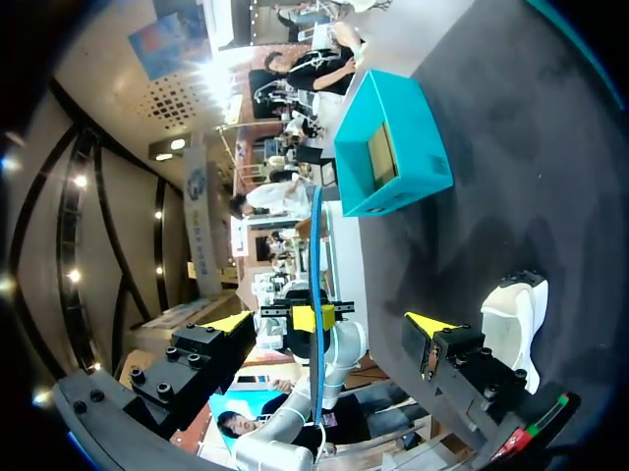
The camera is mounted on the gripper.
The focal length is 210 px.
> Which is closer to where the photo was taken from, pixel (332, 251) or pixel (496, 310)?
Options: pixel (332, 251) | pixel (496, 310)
pixel (496, 310)
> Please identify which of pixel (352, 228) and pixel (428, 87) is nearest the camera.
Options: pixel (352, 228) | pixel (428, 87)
pixel (428, 87)
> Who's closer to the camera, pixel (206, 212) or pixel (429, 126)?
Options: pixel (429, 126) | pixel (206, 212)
pixel (429, 126)
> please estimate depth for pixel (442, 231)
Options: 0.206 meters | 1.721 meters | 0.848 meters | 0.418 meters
0.418 meters
